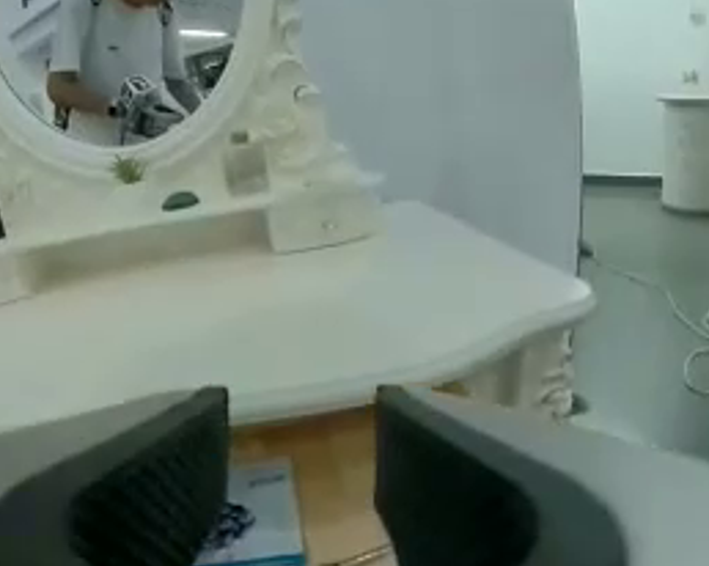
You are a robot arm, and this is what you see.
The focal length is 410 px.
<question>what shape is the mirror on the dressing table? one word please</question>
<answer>oval</answer>
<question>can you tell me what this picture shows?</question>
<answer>a gripper's two dark fingers are in front of an ornate white dressing table with a mirror, and an open drawer below holds a booklet.</answer>
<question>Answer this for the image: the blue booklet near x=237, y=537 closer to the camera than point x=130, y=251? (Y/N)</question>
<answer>Y.</answer>
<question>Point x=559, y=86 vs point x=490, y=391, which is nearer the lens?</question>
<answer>Point x=490, y=391.</answer>
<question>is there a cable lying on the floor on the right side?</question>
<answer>yes, there's a pale cable on the floor over on the right.</answer>
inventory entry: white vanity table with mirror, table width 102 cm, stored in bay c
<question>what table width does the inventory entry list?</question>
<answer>102 cm</answer>
